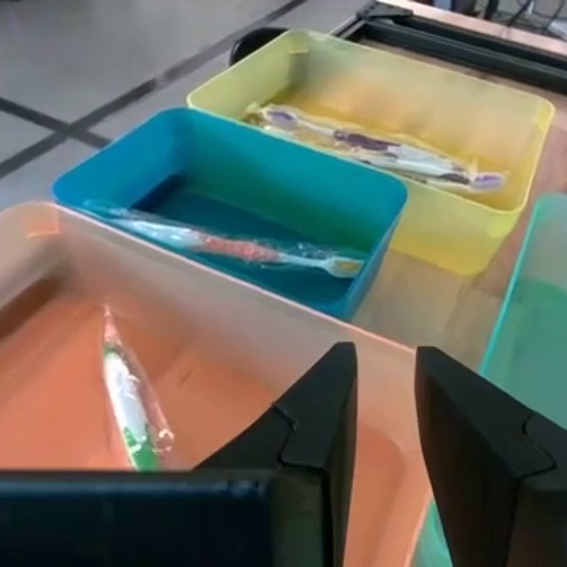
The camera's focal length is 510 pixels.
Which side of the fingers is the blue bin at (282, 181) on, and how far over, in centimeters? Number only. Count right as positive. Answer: -5.3
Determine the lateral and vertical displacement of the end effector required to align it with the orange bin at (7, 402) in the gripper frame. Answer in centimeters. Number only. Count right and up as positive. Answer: (-19.0, -9.5)
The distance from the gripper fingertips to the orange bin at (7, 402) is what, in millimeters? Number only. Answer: 253
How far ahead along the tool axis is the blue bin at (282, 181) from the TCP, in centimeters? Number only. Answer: 28.1
